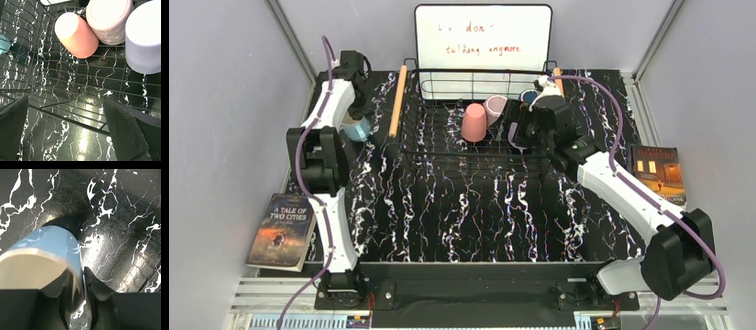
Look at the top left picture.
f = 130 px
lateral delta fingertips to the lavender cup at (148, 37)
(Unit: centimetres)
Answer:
Right by 10.4 centimetres
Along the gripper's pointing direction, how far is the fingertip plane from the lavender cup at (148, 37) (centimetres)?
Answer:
Approx. 6.3 centimetres
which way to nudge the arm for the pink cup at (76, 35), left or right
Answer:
Right
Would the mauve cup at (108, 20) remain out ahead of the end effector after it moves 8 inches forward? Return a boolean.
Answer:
False
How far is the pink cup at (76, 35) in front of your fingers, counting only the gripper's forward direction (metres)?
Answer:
Approx. 0.148 metres
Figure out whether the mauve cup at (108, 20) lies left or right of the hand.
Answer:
Right
